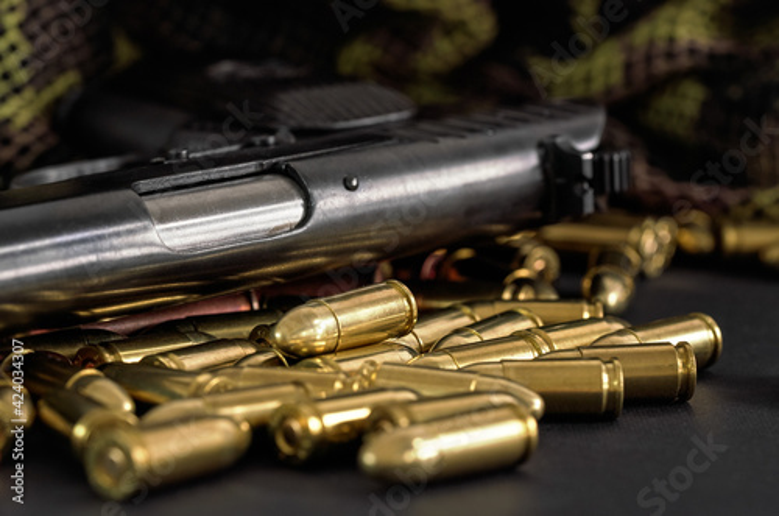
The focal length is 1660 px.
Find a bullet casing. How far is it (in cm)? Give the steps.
Position in the image: (443, 382)
Edge pixels: (359, 371), (539, 396)
Apparent span = sqrt((539 - 359)^2 + (396 - 371)^2) = 182 px
True span ≈ 2.9 cm
Distance = focal length * true span / apparent span = 1660 * 2.9 / 182 = 26.5 cm
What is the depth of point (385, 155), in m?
0.314
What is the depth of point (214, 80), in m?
0.375
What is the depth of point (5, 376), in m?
0.267
